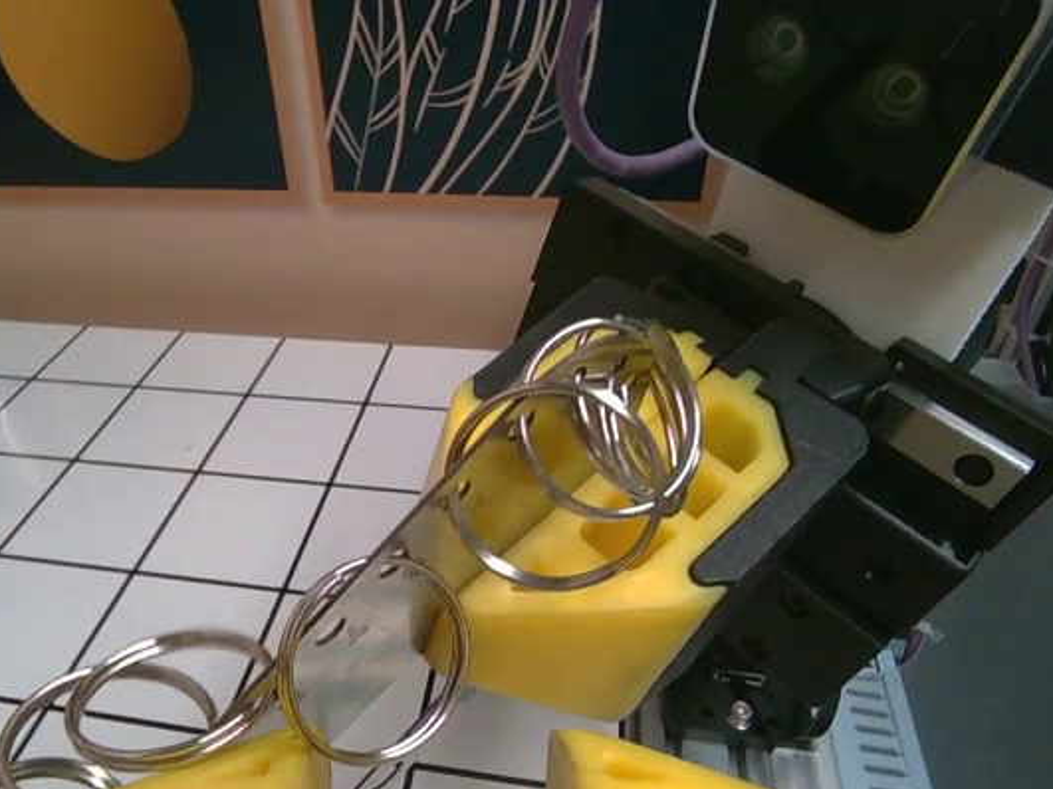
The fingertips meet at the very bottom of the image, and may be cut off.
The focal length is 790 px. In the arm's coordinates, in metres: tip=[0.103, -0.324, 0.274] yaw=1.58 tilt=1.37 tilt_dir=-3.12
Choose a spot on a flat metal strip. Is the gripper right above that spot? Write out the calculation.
Flat metal strip: pixel (371, 643)
Where the gripper would land: below the picture
Gap right in the picture ~ -0.008 m
Gap up in the picture ~ 0.012 m
Picture right, in the arm's axes = (cos(yaw), sin(yaw)) = (cos(1.58), sin(1.58)) = (-0.009, 1.000)
Picture up, in the arm's axes = (-sin(yaw), cos(yaw)) = (-1.000, -0.009)
Move = gap right * picture right + gap up * picture up = -0.008 * (-0.009, 1.000) + 0.012 * (-1.000, -0.009) = (-0.012, -0.008) m
New position = tip + move = (0.103, -0.324) + (-0.012, -0.008) = (0.091, -0.332) m
Length of the move = sqrt((-0.012)**2 + (-0.008)**2) = 0.014 m
Lined up (within 0.02 m)? 0.014 < 0.02, so yes
